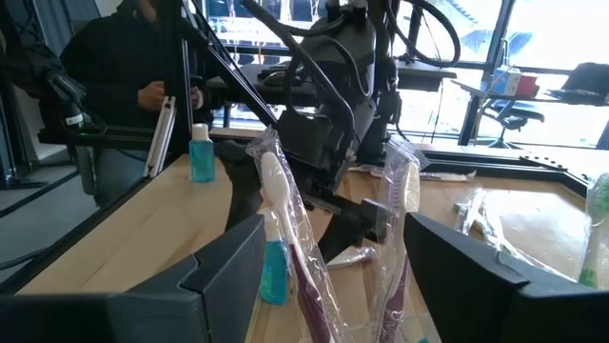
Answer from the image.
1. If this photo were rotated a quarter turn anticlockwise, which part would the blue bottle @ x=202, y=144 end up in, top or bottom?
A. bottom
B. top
A.
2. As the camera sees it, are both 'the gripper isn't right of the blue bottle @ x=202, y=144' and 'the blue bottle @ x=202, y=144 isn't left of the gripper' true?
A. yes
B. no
B.
